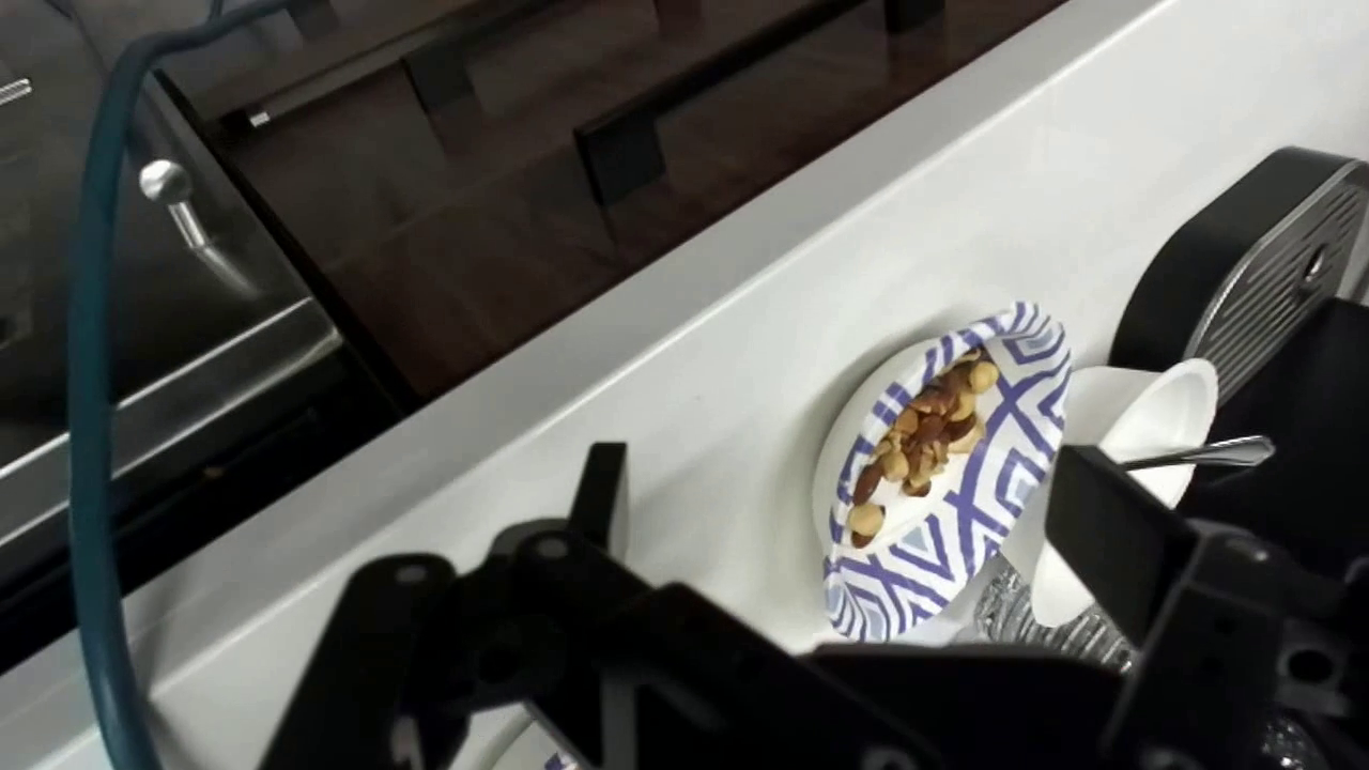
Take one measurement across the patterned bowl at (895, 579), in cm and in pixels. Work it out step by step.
Physical size ≈ 14.0 cm
Edge pixels: (832, 623), (1029, 303)
Apparent size = √((1029 − 832)² + (623 − 303)²) = 376 px
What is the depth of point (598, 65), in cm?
49.9
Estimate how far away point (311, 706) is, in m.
0.084
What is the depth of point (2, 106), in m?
0.746
